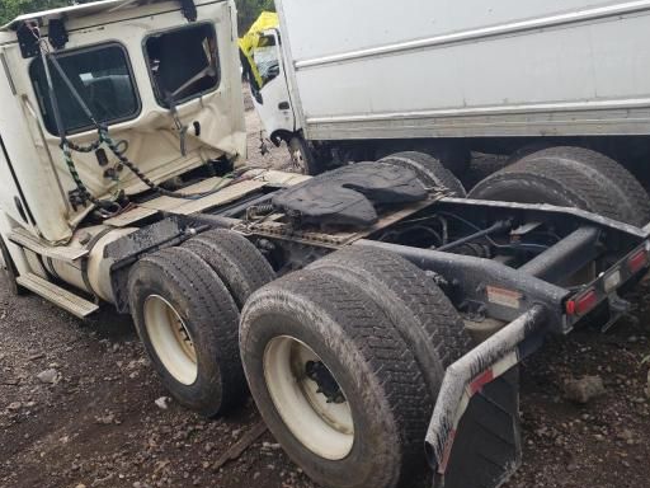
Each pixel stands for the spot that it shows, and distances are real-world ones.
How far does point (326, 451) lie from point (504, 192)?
204cm

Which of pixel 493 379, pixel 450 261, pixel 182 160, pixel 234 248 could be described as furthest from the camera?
pixel 182 160

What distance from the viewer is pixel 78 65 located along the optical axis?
192 inches

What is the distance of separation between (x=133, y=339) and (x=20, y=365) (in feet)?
3.02

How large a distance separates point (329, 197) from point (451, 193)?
0.94 meters

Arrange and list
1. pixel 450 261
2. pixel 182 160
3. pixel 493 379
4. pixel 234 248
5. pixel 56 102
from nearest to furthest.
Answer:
pixel 493 379 < pixel 450 261 < pixel 234 248 < pixel 56 102 < pixel 182 160

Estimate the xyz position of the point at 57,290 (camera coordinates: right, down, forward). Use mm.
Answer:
(-2316, 401, 5439)

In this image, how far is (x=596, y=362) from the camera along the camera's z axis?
3.62m

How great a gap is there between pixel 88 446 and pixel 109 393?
1.98 feet

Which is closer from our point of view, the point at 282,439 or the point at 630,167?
the point at 282,439

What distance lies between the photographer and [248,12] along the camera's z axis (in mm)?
44759

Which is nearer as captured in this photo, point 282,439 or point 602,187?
point 282,439

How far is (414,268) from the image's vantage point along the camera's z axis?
9.50 ft

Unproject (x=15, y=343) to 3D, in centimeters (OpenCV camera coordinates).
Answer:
(-269, 87, 546)

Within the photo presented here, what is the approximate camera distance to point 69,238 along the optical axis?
198 inches

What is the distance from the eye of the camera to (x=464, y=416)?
2372 mm

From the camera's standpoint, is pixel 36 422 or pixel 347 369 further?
pixel 36 422

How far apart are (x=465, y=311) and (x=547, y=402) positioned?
73 cm

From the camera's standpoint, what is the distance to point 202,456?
347 centimetres

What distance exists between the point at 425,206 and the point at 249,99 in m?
19.3

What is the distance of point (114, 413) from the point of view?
4.06m

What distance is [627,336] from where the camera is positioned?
380 centimetres

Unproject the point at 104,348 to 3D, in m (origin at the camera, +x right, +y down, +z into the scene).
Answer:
(-1.75, 0.83, 5.01)
